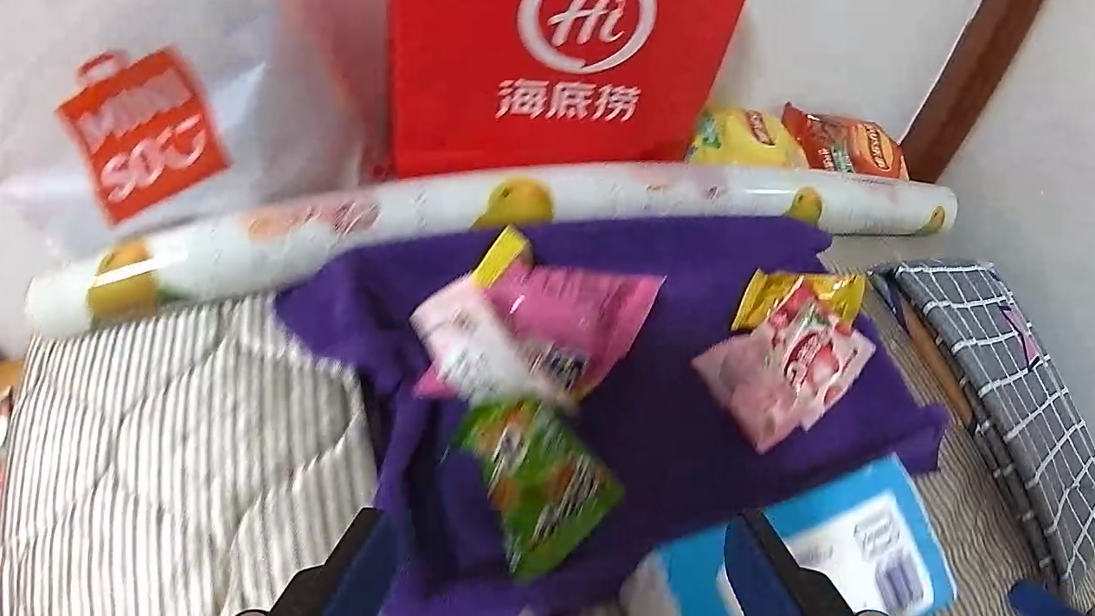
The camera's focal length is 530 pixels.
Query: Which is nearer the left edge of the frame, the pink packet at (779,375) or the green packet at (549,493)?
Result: The green packet.
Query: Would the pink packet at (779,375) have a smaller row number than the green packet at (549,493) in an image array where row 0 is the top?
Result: Yes.
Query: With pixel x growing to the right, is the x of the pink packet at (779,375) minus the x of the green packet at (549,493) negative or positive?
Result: Positive.
